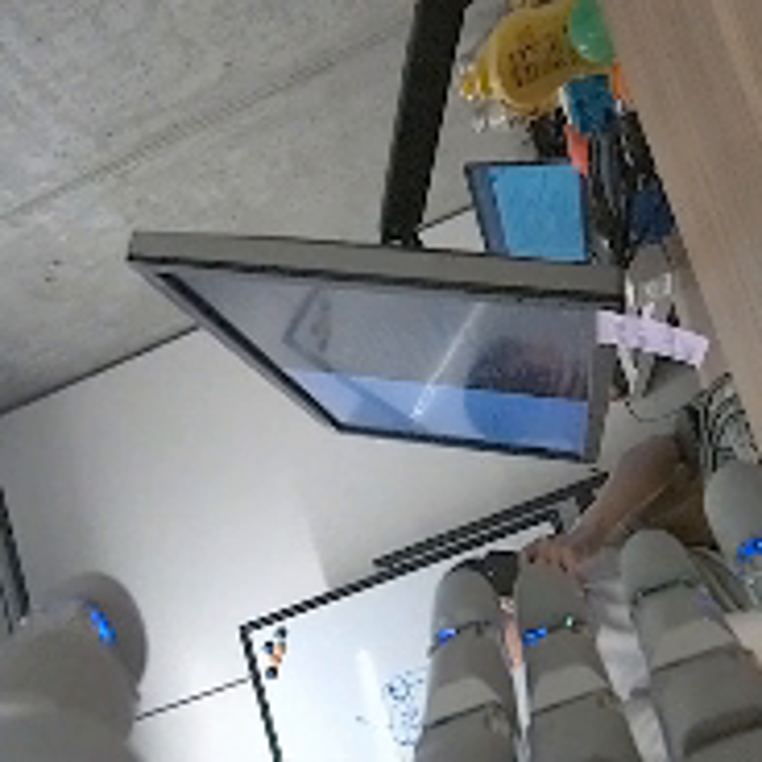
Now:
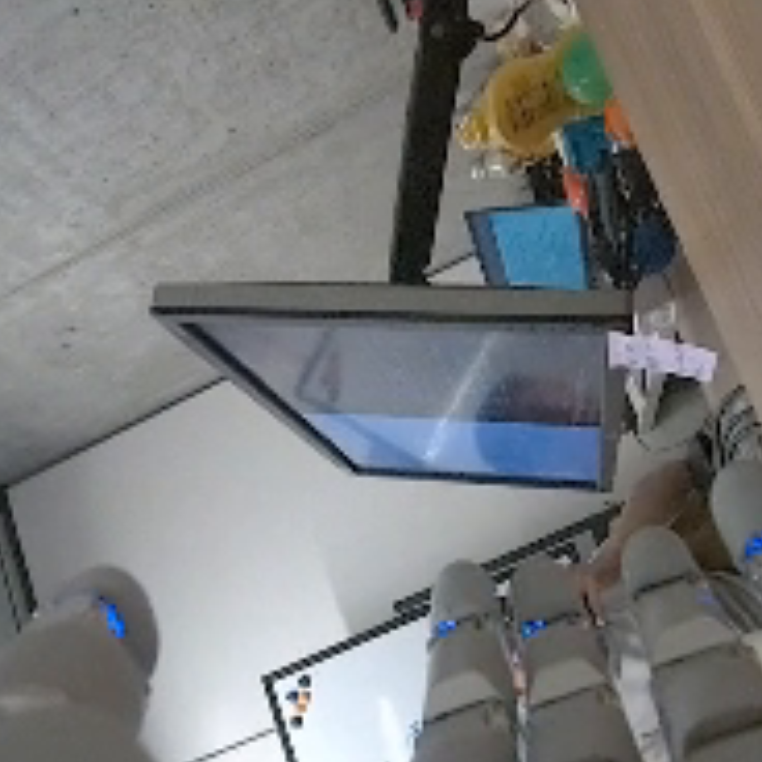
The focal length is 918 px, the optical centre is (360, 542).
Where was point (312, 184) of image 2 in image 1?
[309, 125]
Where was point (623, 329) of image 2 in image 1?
[614, 307]
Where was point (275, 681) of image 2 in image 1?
[251, 630]
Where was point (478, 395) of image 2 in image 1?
[465, 360]
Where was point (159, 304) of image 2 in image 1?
[138, 252]
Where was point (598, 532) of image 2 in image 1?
[582, 499]
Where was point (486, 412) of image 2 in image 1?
[473, 378]
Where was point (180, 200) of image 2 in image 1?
[171, 135]
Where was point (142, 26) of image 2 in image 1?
out of view
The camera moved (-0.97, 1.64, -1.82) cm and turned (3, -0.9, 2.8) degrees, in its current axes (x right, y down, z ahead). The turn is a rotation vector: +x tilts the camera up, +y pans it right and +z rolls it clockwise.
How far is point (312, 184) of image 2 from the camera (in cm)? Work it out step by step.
Same point in image 1: (309, 125)
Lens distortion: small, but non-square pixels can throw off triangulation
Depth: about 185.9 cm
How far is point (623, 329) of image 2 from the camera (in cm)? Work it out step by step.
Same point in image 1: (614, 307)
Lens distortion: small, but non-square pixels can throw off triangulation
Depth: about 65.4 cm
